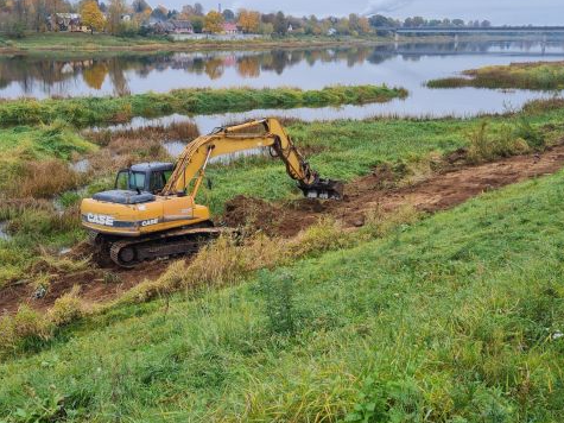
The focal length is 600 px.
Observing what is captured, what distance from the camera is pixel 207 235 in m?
14.2

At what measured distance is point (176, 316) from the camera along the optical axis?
28.1 ft

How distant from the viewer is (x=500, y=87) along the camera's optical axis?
55416mm

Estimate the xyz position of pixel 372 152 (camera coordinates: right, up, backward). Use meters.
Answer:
(3.64, 2.38, -24.29)

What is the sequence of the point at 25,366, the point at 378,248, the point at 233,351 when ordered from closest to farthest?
1. the point at 233,351
2. the point at 25,366
3. the point at 378,248

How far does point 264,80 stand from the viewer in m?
61.5

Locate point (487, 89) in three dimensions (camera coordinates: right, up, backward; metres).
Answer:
(18.33, 10.87, -54.10)

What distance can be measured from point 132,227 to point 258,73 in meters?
60.2

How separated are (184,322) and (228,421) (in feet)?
13.3

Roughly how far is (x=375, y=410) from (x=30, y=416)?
333 cm

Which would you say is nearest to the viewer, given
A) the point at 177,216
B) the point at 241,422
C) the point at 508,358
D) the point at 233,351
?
the point at 241,422

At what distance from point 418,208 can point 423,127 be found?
53.5 feet

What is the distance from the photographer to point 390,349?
4.94 m

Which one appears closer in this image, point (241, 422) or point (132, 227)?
point (241, 422)

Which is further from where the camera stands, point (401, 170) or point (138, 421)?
point (401, 170)

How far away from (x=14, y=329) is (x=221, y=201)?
9159 millimetres

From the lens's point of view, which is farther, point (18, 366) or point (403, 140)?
point (403, 140)

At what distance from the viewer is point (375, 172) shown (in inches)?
852

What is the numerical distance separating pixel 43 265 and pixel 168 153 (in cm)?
1275

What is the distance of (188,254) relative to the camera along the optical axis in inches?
543

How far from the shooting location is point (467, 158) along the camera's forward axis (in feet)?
76.0

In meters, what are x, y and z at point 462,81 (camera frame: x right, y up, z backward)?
(17.32, 12.49, -58.14)

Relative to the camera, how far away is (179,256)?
1377 cm
